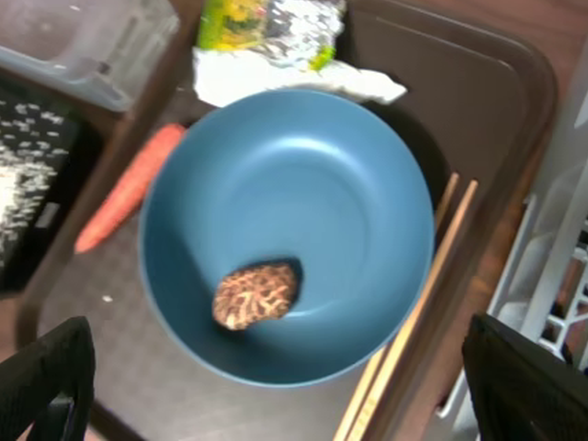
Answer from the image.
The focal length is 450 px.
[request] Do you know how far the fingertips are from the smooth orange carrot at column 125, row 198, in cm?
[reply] Around 29.9cm to the smooth orange carrot at column 125, row 198.
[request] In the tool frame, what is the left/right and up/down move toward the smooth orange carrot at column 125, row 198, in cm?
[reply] Shift 13.1cm left and 8.5cm down.
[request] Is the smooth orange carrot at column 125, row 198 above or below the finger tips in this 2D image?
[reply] In the 2D image, the smooth orange carrot at column 125, row 198 is above the finger tips.
